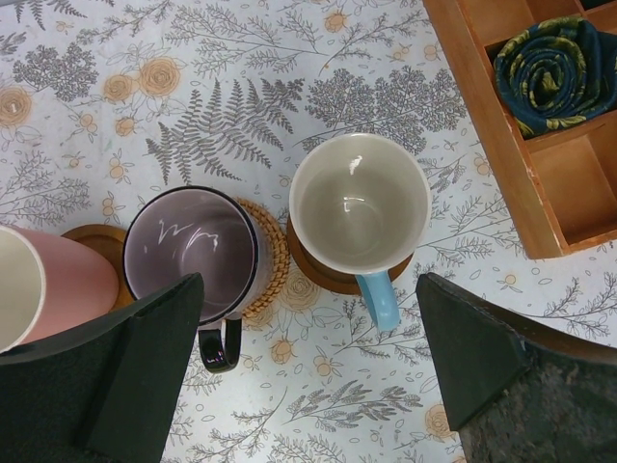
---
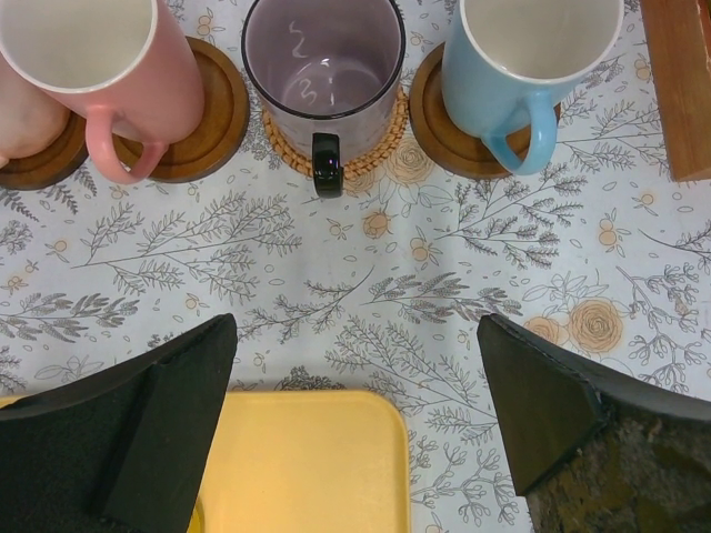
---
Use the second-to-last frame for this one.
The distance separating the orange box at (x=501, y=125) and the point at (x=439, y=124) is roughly 5.7 cm.
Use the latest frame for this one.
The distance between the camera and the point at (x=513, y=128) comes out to 27.0 cm.
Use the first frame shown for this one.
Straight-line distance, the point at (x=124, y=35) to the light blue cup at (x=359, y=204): 28.1 cm.
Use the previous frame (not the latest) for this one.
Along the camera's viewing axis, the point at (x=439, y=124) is 33.6 cm out.
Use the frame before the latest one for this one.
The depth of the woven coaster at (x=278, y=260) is 32.1 cm.
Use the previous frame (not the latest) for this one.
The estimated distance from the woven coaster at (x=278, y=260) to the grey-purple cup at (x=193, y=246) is 7.2 cm.
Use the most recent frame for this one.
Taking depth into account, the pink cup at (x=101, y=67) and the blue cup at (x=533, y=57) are 28.4 cm apart.
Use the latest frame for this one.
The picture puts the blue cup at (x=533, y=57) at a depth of 28.2 cm.
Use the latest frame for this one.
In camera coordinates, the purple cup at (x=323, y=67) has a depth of 31.0 cm.
